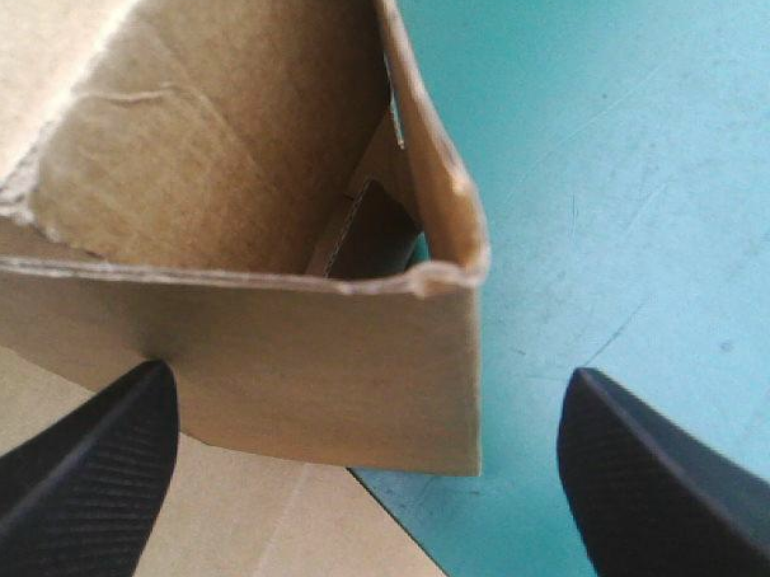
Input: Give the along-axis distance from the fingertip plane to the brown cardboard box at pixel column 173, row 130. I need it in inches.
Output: 0.3 inches.
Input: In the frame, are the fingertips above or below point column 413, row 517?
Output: Above.
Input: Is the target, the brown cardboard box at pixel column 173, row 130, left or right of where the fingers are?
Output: Left.
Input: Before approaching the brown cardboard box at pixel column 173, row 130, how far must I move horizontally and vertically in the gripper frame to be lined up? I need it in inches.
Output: 1.4 inches to the left / 2.1 inches up.
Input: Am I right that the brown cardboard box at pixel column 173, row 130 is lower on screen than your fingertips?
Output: No.
